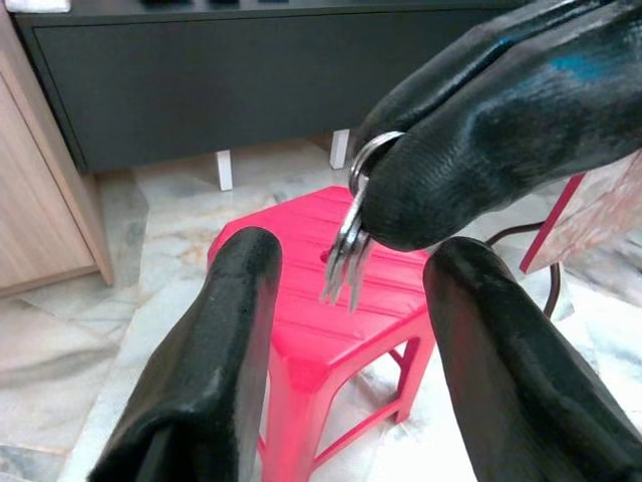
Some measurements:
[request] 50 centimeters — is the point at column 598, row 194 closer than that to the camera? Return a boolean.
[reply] false
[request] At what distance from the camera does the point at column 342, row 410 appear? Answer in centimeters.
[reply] 85
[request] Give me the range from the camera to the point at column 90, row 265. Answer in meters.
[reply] 0.92
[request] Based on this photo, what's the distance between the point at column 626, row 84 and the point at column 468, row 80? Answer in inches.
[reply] 1
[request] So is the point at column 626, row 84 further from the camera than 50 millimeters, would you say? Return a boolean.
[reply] true
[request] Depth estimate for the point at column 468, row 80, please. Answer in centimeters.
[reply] 7
